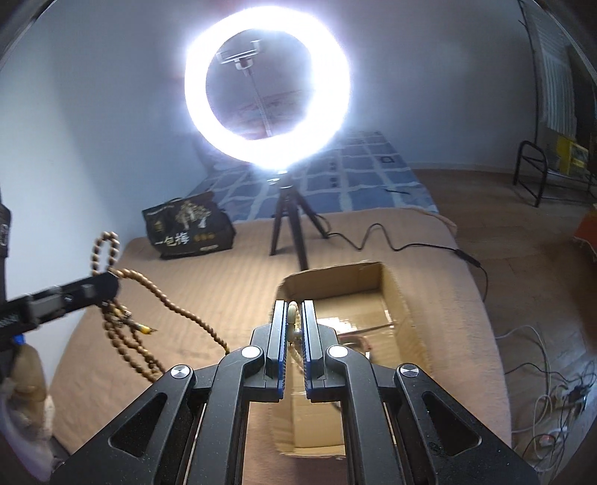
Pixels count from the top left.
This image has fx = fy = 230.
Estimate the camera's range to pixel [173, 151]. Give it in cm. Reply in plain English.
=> The camera is 92.4 centimeters from pixel [173, 151].
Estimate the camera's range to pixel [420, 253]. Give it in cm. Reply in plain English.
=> Maybe 41.8 centimeters.
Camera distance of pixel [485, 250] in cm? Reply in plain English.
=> 76.2 centimeters.
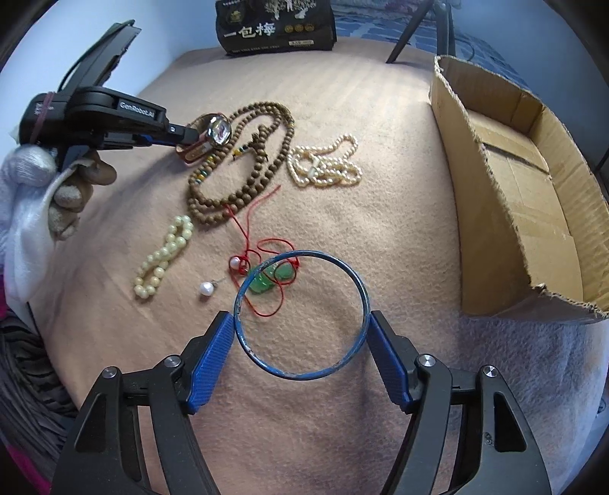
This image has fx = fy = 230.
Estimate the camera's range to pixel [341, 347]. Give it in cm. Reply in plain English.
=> The camera is 11.8 centimeters from pixel [341, 347].
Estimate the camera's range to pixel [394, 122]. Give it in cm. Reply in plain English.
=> Maybe 18.9 centimeters.
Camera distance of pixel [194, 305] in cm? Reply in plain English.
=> 14.0 centimeters.
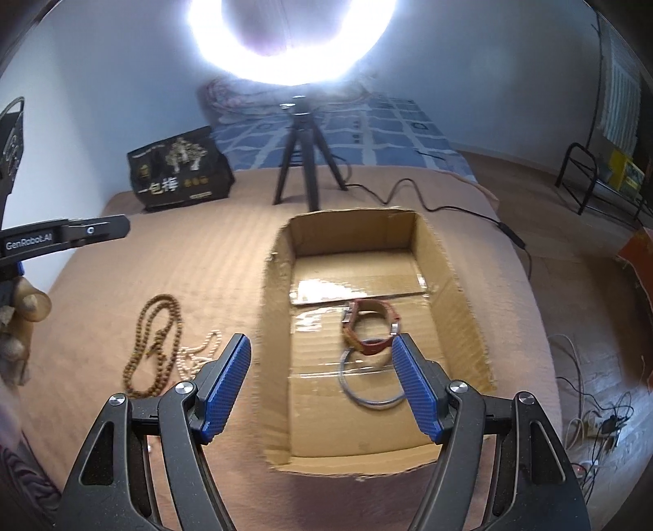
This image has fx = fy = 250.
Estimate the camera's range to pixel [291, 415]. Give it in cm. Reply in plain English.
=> The camera is 19.6 centimeters from pixel [291, 415].
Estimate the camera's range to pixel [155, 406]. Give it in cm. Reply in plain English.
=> Maybe 6.3 centimeters.
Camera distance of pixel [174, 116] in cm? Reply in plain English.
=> 75.0 centimeters.
